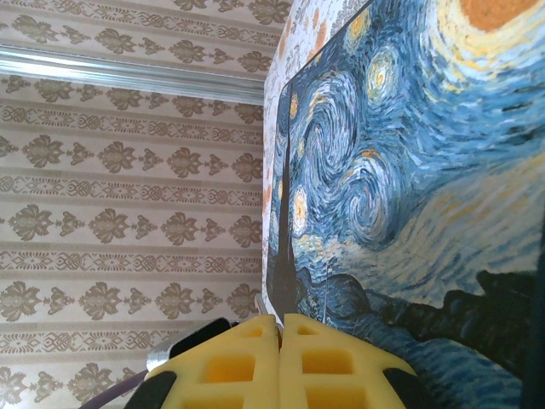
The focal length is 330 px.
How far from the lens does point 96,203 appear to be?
651 millimetres

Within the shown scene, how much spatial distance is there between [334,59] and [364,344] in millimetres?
97

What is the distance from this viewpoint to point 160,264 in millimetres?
653

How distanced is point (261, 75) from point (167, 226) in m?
0.385

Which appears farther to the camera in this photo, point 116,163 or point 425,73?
point 116,163

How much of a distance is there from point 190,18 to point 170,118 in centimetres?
21.5

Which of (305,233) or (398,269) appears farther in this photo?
(305,233)

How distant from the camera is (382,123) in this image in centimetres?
8.5

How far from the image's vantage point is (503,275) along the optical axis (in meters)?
0.050

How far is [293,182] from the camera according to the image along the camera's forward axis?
154mm

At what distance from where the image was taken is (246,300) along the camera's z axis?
2.211 ft

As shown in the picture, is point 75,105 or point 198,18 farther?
point 75,105

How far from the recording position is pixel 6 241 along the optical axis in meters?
0.601

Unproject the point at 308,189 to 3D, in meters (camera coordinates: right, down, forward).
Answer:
(0.014, -0.006, 0.135)

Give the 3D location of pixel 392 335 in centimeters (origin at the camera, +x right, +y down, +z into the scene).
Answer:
(2.7, 3.0, 7.5)

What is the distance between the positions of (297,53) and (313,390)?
46.1cm

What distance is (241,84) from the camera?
744mm

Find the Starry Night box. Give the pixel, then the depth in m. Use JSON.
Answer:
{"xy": [409, 170], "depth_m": 0.073}
